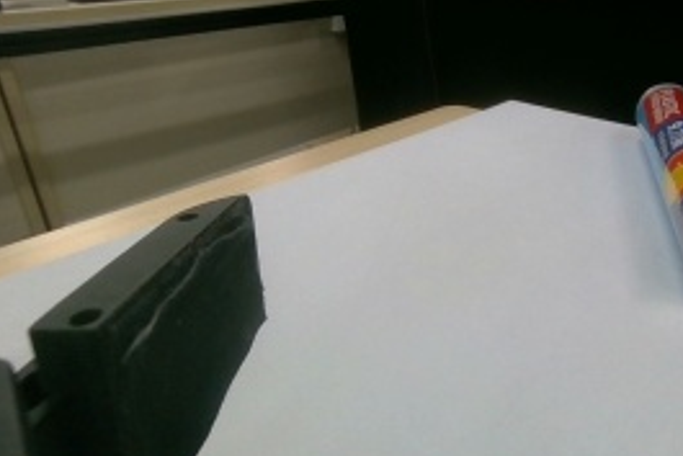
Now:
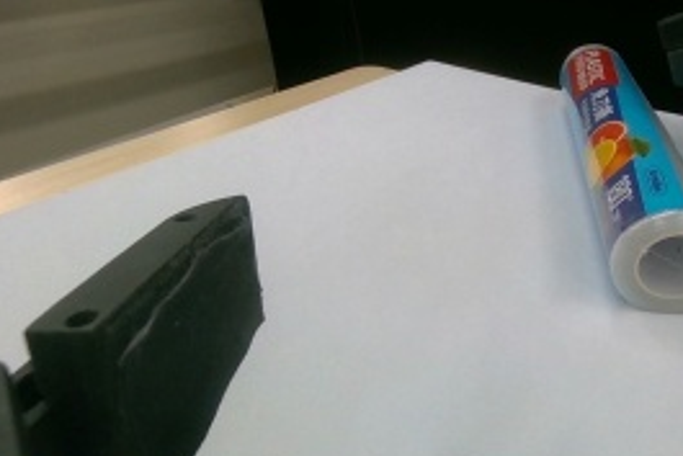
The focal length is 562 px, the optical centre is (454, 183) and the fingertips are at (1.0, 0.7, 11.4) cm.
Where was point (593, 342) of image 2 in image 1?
[671, 339]
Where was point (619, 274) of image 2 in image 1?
out of view
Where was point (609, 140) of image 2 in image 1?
out of view
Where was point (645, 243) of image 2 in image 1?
out of view
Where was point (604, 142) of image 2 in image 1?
[681, 166]
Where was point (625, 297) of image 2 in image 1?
out of view
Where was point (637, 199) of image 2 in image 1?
out of view
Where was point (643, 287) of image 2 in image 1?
out of view
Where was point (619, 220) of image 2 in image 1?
out of view
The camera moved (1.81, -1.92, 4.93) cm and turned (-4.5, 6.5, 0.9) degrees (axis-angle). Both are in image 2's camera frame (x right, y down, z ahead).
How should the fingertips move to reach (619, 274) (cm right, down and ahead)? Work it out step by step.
Same point in image 1: out of view, so can't triangulate
Estimated depth ≈ 27.0 cm
Right of the camera = (x − centre x) × depth ÷ focal length = (619 − 454) × 27.0 ÷ 562 = 7.9 cm
Down from the camera = (y − centre y) × depth ÷ focal length = (274 − 183) × 27.0 ÷ 562 = 4.4 cm
From the fingertips = (right, down, depth) − fingertips = (7.9, 4.4, 27.0) − (1.0, 0.7, 11.4) = (6.9, 3.7, 15.6) cm
Between the fingers? no
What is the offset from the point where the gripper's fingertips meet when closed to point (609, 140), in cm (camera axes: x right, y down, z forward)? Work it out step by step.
Same point in image 1: out of view, so can't triangulate
Estimated depth ≈ 33.6 cm
Right of the camera = (x − centre x) × depth ÷ focal length = (609 − 454) × 33.6 ÷ 562 = 9.3 cm
Down from the camera = (y − centre y) × depth ÷ focal length = (140 − 183) × 33.6 ÷ 562 = -2.6 cm
From the fingertips = (right, down, depth) − fingertips = (9.3, -2.6, 33.6) − (1.0, 0.7, 11.4) = (8.3, -3.3, 22.2) cm
Between the fingers? no
